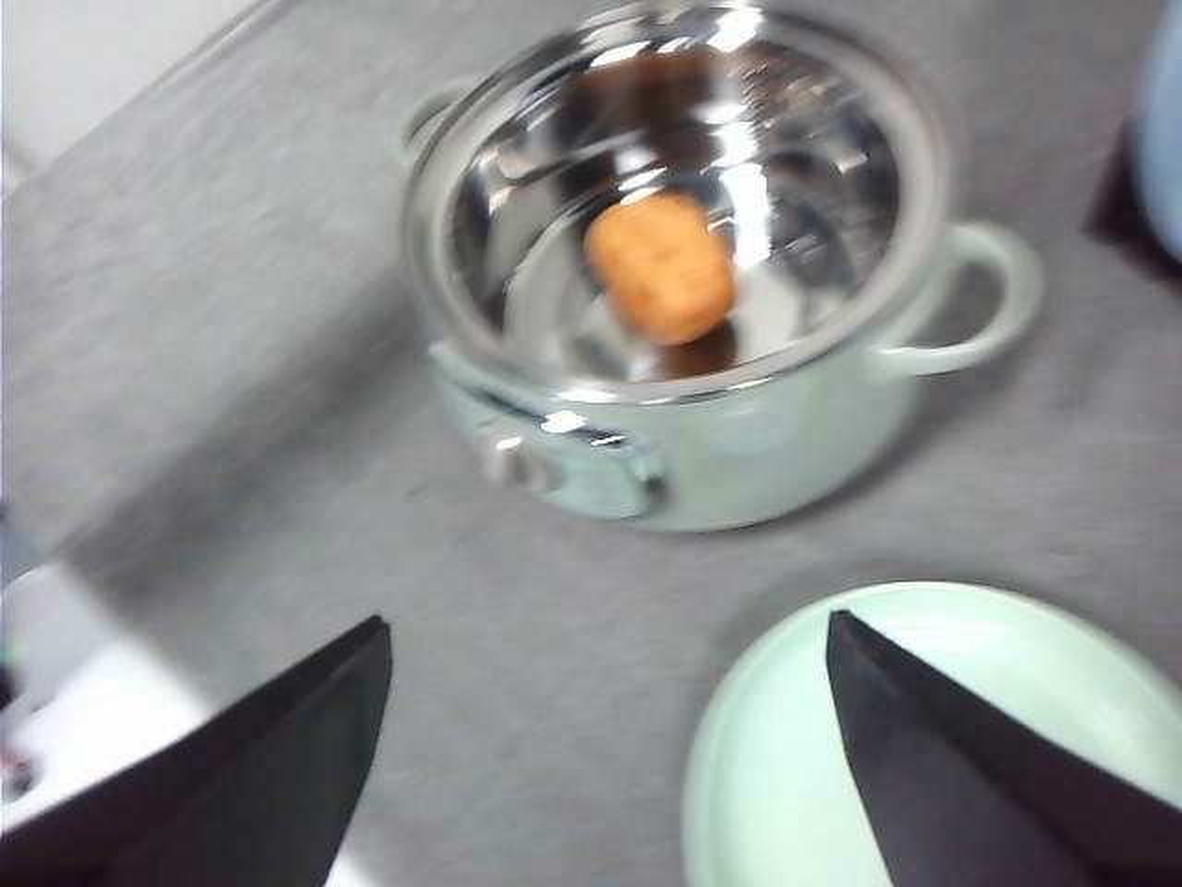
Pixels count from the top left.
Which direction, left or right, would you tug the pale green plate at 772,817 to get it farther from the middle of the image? right
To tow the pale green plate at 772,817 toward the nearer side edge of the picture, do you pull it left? no
